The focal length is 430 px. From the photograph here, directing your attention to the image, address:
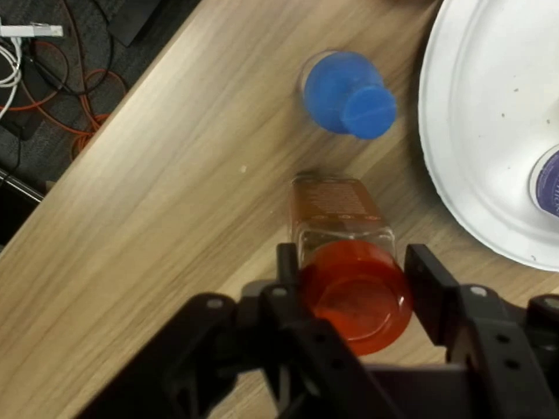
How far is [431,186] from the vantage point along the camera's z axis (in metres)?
0.259

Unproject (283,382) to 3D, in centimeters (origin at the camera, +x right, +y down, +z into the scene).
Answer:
(0.1, 4.3, 10.5)

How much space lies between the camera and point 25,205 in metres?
1.390

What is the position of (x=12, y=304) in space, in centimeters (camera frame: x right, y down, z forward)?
(-17.9, 6.4, 28.4)

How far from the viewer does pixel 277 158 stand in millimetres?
251

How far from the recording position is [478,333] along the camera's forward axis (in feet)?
0.323

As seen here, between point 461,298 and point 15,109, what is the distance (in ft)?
5.164

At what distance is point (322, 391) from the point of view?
0.261 feet

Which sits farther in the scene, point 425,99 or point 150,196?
point 150,196

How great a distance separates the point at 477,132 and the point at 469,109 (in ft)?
0.047

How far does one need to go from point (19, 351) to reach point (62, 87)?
125.5 cm

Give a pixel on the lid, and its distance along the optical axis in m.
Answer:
[357,297], 0.155 m

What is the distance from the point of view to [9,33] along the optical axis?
49.30 inches

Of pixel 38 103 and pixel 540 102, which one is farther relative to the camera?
pixel 38 103

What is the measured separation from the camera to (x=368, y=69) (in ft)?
0.536

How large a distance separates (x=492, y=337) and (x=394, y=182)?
0.168m

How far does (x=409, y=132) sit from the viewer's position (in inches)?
9.71

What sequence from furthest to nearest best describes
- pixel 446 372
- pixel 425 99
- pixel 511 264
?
1. pixel 511 264
2. pixel 425 99
3. pixel 446 372
